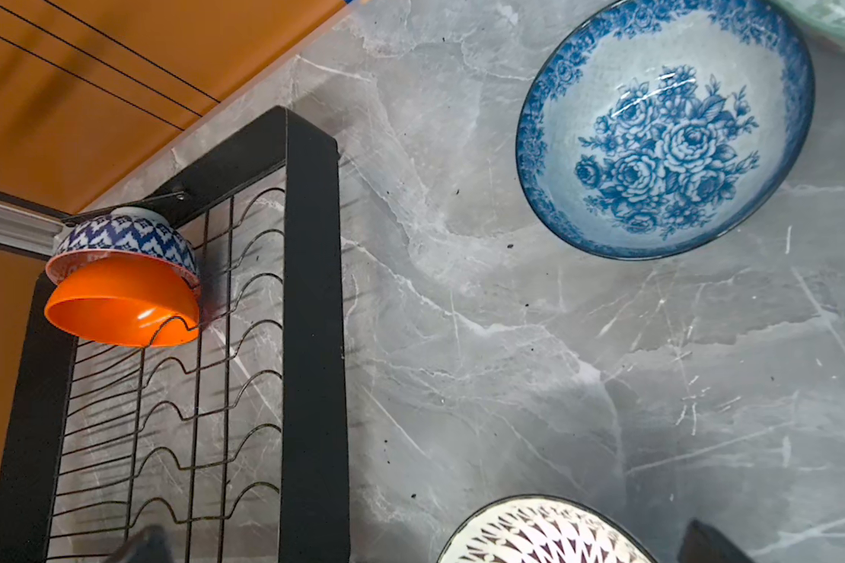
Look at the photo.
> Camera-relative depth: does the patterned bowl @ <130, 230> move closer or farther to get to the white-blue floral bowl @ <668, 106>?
closer
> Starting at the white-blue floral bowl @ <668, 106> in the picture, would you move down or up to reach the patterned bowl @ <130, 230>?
down
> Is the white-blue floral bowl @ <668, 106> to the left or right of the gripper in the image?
right
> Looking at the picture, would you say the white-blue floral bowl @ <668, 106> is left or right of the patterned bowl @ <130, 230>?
right
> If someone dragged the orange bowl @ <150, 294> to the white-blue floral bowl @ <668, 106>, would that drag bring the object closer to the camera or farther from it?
closer
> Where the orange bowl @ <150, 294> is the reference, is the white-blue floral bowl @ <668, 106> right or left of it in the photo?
right
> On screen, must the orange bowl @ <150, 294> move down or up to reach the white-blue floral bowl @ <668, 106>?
up
